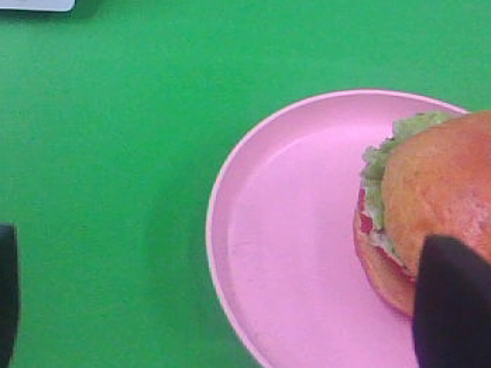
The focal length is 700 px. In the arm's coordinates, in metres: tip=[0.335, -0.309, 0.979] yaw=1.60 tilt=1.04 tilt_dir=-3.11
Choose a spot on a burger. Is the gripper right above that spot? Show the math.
Burger: at (486, 205)
Where the gripper would land: below the picture
Offset right in the picture ≈ 0.119 m
Offset up in the picture ≈ 0.105 m
Picture right, in the arm's axes = (cos(yaw), sin(yaw)) = (cos(1.60), sin(1.60)) = (-0.029, 1.000)
Picture up, in the arm's axes = (-sin(yaw), cos(yaw)) = (-1.000, -0.029)
Move = offset right · picture right + offset up · picture up = 0.119 · (-0.029, 1.000) + 0.105 · (-1.000, -0.029) = (-0.108, 0.116) m
New position = tip + move = (0.335, -0.309) + (-0.108, 0.116) = (0.227, -0.193) m
Distance to move = √((-0.108)² + 0.116²) = 0.158 m
Lined up (within 0.02 m)? 0.158 ≥ 0.02, so no
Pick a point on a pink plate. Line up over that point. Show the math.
Pink plate: at (288, 248)
Where the gripper would land: below the picture
Offset right in the picture ≈ 0.043 m
Offset up in the picture ≈ 0.127 m
Picture right, in the arm's axes = (cos(yaw), sin(yaw)) = (cos(1.60), sin(1.60)) = (-0.029, 1.000)
Picture up, in the arm's axes = (-sin(yaw), cos(yaw)) = (-1.000, -0.029)
Move = offset right · picture right + offset up · picture up = 0.043 · (-0.029, 1.000) + 0.127 · (-1.000, -0.029) = (-0.128, 0.039) m
New position = tip + move = (0.335, -0.309) + (-0.128, 0.039) = (0.207, -0.270) m
Distance to move = √((-0.128)² + 0.039²) = 0.134 m
Lined up before moving (within 0.02 m)? 0.134 ≥ 0.02, so no
